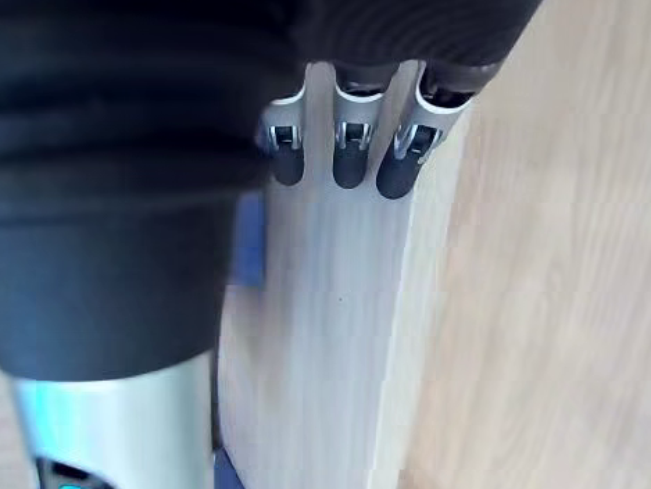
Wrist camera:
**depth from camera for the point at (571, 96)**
Roughly 465 mm from the viewpoint.

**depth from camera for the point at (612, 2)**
Roughly 427 mm from the viewpoint.

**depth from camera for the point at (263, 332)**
Roughly 245 mm from the viewpoint.

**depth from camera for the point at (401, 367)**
Roughly 155 mm from the viewpoint.

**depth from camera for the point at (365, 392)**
Roughly 163 mm from the viewpoint.

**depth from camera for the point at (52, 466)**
Roughly 55 mm from the viewpoint.

